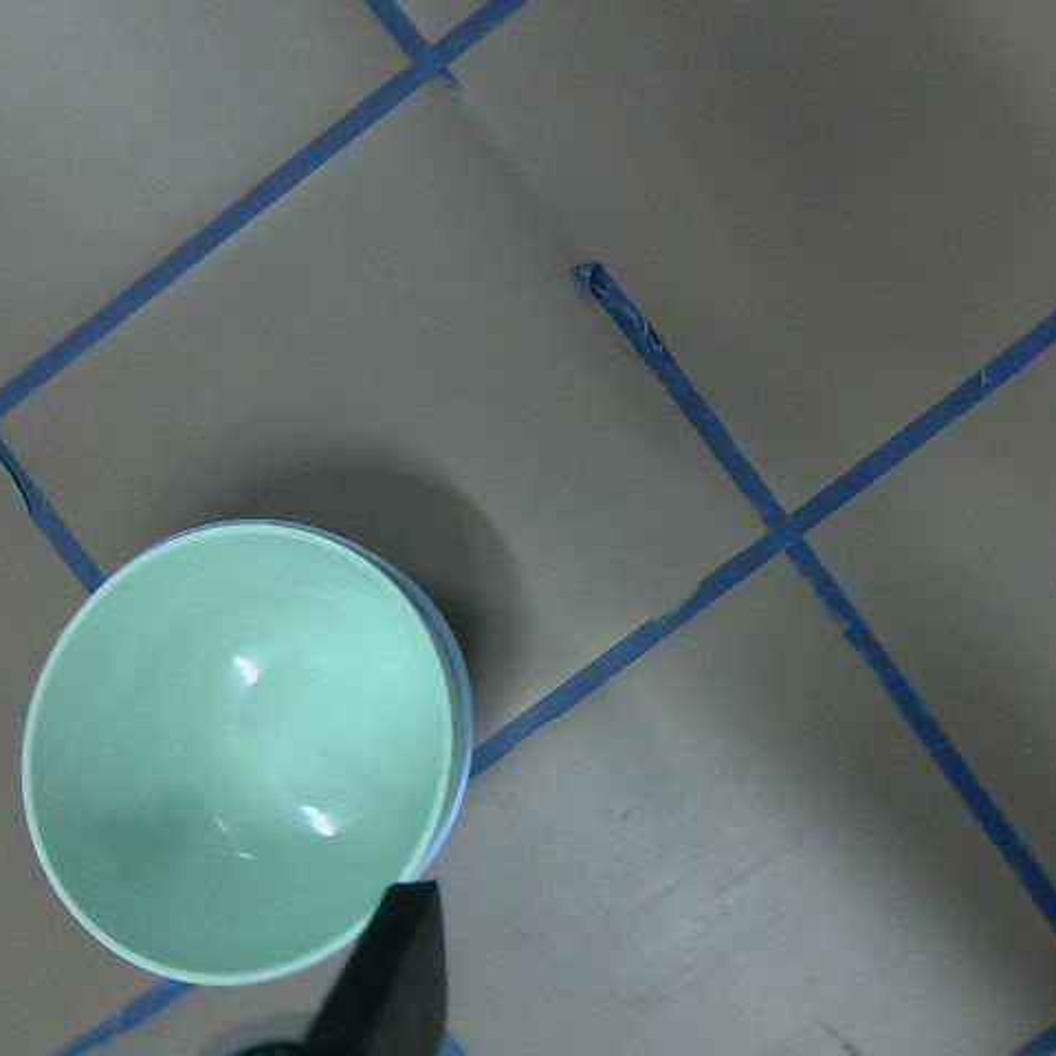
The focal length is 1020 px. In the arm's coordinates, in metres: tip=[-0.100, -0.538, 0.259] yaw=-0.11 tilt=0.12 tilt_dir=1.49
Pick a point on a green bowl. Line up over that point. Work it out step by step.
Green bowl: at (249, 742)
Spot straight below the gripper: (706, 672)
Offset right in the picture ≈ -0.187 m
Offset up in the picture ≈ -0.024 m
Picture right, in the arm's axes = (cos(yaw), sin(yaw)) = (cos(-0.11), sin(-0.11)) = (0.994, -0.110)
Picture up, in the arm's axes = (-sin(yaw), cos(yaw)) = (0.110, 0.994)
Move = offset right · picture right + offset up · picture up = -0.187 · (0.994, -0.110) + (-0.024) · (0.110, 0.994) = (-0.189, -0.003) m
Goal = tip + move = (-0.100, -0.538) + (-0.189, -0.003) = (-0.289, -0.541) m
Distance to move = √((-0.189)² + (-0.003)²) = 0.189 m
Lined up before moving (within 0.02 m)? 0.189 ≥ 0.02, so no
